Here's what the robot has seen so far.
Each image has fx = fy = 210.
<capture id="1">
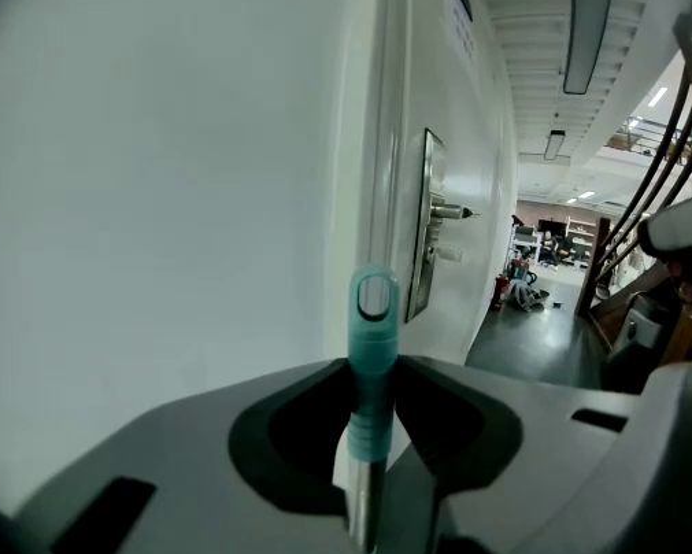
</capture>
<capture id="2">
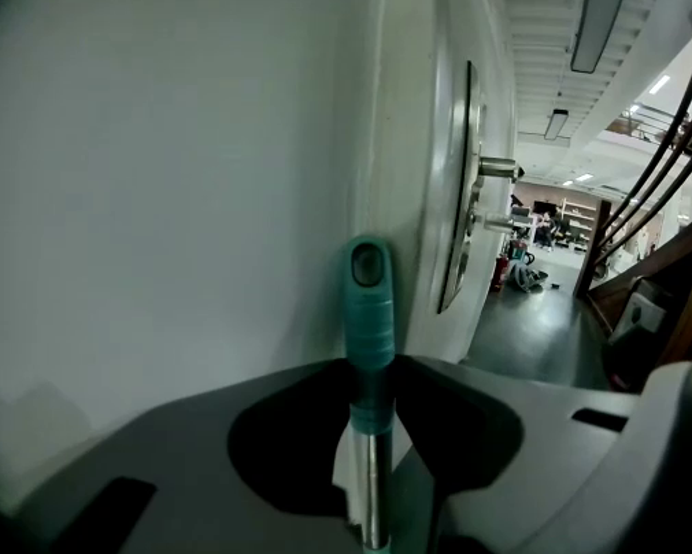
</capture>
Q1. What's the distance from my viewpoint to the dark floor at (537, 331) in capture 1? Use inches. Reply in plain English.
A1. The dark floor at (537, 331) in capture 1 sits 65.2in from the camera.

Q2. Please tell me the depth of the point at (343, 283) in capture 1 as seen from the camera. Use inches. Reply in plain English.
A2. The range from the camera to the point at (343, 283) in capture 1 is 7.7in.

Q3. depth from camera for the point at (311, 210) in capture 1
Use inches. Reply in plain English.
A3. The point at (311, 210) in capture 1 has a depth from the camera of 6.5in.

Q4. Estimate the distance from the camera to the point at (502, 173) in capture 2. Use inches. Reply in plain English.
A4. The point at (502, 173) in capture 2 is at a depth of 7.2in.

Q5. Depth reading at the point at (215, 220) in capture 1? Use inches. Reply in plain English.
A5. The point at (215, 220) in capture 1 sits 4.7in from the camera.

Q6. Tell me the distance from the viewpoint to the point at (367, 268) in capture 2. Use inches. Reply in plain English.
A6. The estimated depth of the point at (367, 268) in capture 2 from the camera is 4.0in.

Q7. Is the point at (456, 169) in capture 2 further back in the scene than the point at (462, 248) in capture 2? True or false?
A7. false

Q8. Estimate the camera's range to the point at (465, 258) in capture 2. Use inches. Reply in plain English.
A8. The camera depth at the point at (465, 258) in capture 2 is 9.8in.

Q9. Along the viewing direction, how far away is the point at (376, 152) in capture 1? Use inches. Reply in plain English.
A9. The point at (376, 152) in capture 1 sits 6.6in from the camera.

